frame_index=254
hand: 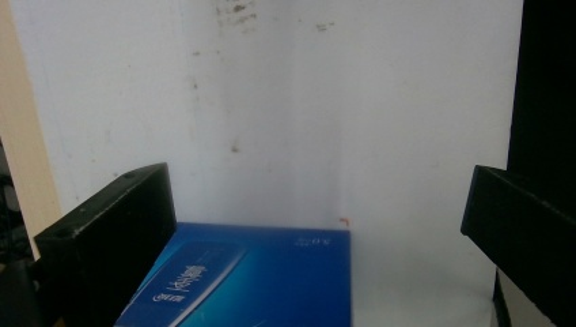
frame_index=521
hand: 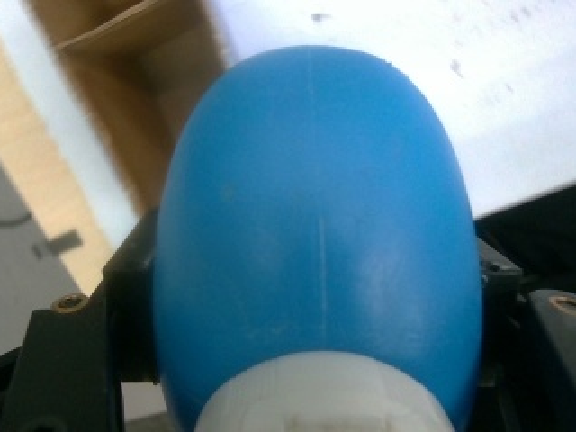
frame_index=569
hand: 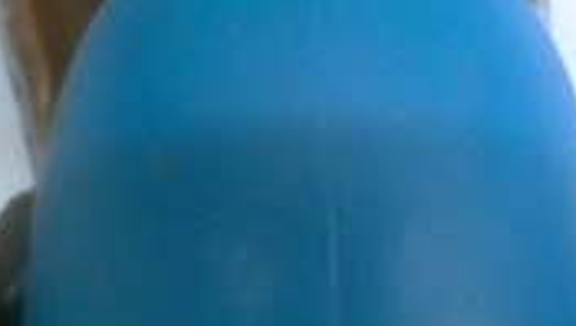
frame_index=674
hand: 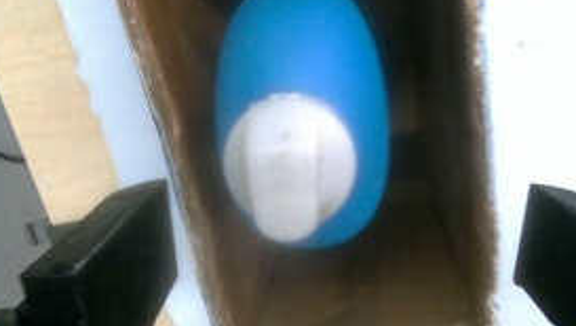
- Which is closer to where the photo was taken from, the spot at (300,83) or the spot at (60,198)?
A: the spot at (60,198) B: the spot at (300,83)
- B
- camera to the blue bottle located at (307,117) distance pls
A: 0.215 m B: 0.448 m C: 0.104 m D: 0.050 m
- C
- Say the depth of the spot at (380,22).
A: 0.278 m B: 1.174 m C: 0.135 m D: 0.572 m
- A
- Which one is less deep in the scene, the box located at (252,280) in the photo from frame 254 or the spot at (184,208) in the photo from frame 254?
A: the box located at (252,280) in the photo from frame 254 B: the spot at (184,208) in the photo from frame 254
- A
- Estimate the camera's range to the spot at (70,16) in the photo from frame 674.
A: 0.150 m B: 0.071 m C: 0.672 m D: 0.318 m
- D
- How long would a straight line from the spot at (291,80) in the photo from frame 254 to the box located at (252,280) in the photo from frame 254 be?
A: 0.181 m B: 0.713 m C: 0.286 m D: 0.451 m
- A
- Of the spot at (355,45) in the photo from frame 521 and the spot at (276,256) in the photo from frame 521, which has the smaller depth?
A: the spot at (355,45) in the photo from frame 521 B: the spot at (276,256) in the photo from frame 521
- B
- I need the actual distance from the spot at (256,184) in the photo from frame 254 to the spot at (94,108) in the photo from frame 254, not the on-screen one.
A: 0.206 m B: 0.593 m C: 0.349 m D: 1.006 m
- A
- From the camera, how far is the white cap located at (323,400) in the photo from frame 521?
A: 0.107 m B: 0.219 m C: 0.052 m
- C
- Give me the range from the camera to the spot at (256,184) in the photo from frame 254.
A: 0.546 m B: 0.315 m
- B
